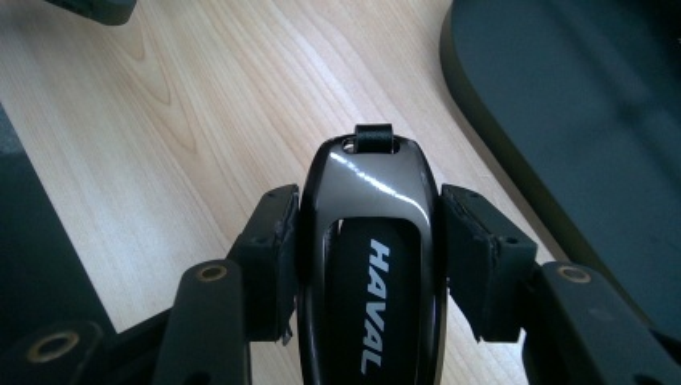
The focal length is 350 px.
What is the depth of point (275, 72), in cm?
24.1
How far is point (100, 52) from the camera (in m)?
0.247
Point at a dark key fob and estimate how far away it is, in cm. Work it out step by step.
Pixel: (371, 299)
Edge pixels: (299, 254), (442, 254)
Size in pixels = 442 - 299 = 143 px
True size ~ 3.4 cm
Depth = focal length * true size / size in pixels = 350 * 3.4 / 143 = 8.3 cm
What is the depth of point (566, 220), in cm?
20.0
